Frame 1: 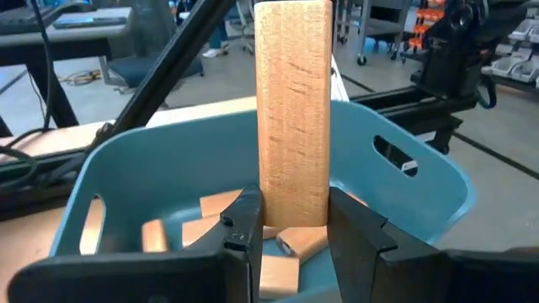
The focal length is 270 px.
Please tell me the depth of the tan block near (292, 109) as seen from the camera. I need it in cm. about 8.8 centimetres
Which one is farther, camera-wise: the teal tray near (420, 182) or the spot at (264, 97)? the teal tray near (420, 182)
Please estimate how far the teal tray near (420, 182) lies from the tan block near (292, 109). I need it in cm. about 12.9 centimetres
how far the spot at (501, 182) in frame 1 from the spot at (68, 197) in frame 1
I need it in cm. about 187.9 centimetres
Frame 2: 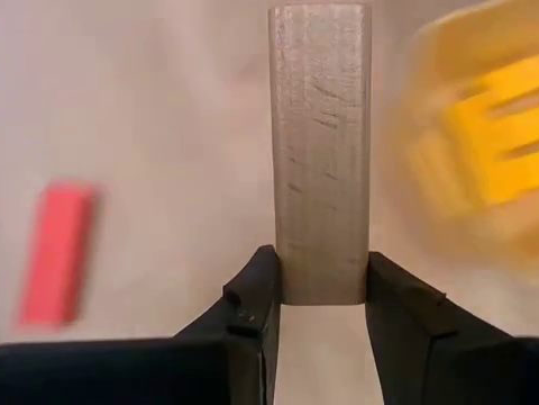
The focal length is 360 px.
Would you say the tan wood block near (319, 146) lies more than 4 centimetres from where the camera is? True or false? true
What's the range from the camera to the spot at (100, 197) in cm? about 22.5 centimetres
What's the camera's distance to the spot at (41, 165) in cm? about 22.6 centimetres
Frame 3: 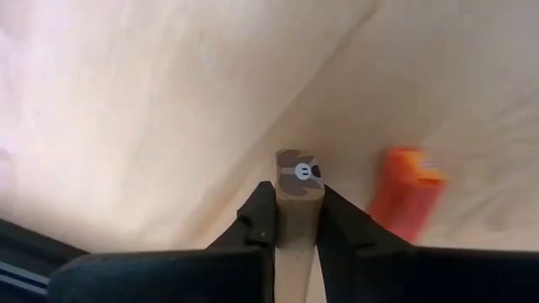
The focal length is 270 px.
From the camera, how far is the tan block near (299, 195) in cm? about 8.5 centimetres
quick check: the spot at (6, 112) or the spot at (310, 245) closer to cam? the spot at (310, 245)
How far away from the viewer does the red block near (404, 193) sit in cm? about 9.8 centimetres
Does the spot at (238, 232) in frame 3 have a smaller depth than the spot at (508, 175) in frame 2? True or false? true
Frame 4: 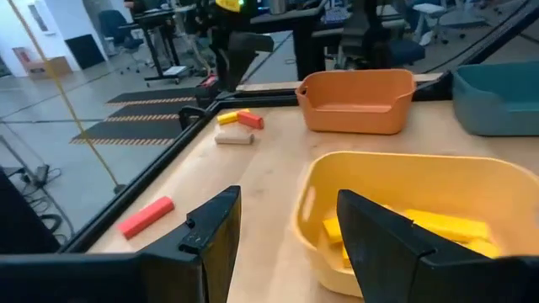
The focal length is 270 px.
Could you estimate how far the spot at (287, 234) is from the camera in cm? about 33.6 centimetres
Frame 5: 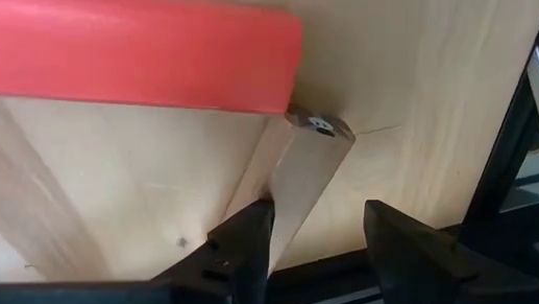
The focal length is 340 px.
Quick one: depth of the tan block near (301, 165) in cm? about 9.8 centimetres
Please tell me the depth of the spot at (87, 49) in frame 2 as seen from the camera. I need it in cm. about 24.3 centimetres
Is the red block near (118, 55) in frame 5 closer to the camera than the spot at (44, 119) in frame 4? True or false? true
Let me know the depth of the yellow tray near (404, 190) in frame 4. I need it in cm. about 31.5 centimetres
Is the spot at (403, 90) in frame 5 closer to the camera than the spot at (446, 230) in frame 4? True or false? true
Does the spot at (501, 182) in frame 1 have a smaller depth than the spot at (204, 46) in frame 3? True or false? false
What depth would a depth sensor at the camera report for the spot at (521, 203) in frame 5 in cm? about 14.5 centimetres
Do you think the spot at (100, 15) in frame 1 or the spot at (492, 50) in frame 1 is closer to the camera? the spot at (492, 50) in frame 1
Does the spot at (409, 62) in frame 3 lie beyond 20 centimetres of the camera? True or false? false
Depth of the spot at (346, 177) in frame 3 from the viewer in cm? about 12.1 centimetres
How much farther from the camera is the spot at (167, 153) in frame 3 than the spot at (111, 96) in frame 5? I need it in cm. 4.3 centimetres
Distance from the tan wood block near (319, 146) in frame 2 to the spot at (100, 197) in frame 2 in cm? about 17.7 centimetres
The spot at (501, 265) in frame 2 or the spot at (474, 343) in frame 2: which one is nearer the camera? the spot at (474, 343) in frame 2
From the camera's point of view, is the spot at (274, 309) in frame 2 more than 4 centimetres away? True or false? true
